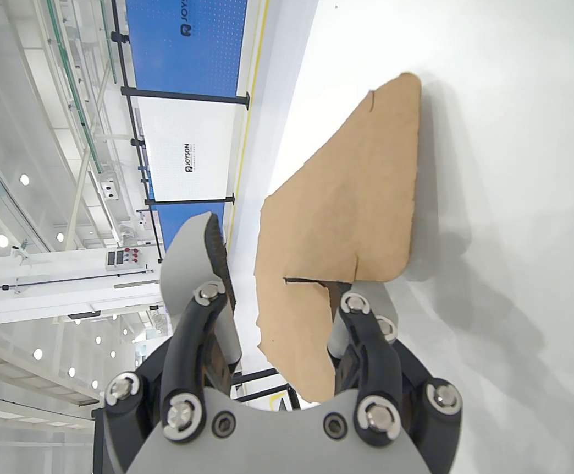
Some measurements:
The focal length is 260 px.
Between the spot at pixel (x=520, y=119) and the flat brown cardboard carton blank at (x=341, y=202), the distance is 0.08 m.
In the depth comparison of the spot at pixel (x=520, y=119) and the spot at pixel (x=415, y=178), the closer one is the spot at pixel (x=520, y=119).
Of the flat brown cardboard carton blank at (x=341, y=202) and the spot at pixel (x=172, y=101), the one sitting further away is the spot at pixel (x=172, y=101).
